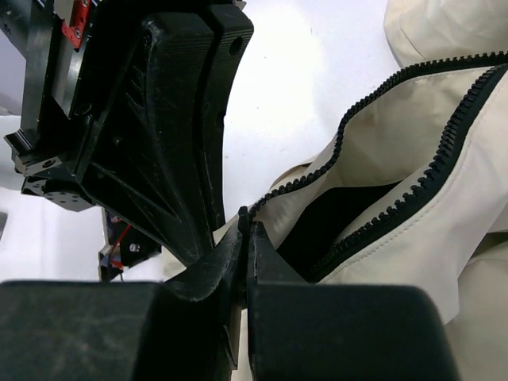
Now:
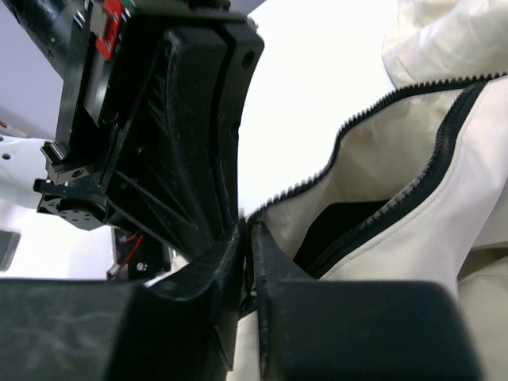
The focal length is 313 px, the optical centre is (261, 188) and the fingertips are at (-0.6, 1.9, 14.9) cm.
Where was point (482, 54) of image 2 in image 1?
[496, 26]
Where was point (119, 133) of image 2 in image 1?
[94, 124]
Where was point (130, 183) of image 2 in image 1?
[107, 175]
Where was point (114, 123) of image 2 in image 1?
[88, 114]
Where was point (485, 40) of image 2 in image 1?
[500, 10]
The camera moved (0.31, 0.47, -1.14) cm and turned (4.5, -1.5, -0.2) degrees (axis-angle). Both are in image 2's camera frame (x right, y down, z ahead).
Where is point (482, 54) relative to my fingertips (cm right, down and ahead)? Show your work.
Same point in image 1: (496, 26)
Lens distortion: too large to triangulate
Depth ≈ 20.2 cm
Right of the camera ≈ 14.6 cm
Down from the camera ≈ -8.8 cm
Offset = (right, down, depth) - fingertips = (14.6, -8.8, 20.2) - (-0.6, 1.9, 14.9) = (15.2, -10.7, 5.3) cm
Would closing now pinch that exact spot? no
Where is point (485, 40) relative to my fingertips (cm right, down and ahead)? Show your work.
Same point in image 1: (500, 10)
Lens distortion: small, but the shift is too small to rely on once the turn is undone
Depth ≈ 19.7 cm
Right of the camera ≈ 14.3 cm
Down from the camera ≈ -9.5 cm
Offset = (right, down, depth) - fingertips = (14.3, -9.5, 19.7) - (-0.6, 1.9, 14.9) = (14.9, -11.4, 4.8) cm
Would closing now pinch that exact spot? no
